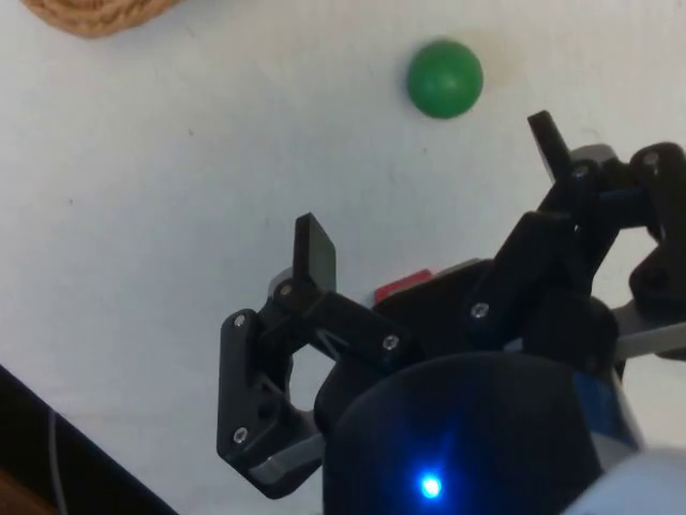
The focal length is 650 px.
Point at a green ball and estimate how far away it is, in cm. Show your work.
Location: (444, 76)
Endpoints: (416, 51), (472, 107)
Size in pixels = √((472 − 416)² + (107 − 51)²) = 79 px
True size ≈ 4.4 cm
Distance from the camera = focal length × true size / size in pixels = 650 × 4.4 / 79 = 36.2 cm
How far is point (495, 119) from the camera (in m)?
0.419
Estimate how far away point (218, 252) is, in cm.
50.3
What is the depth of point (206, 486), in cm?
75.1
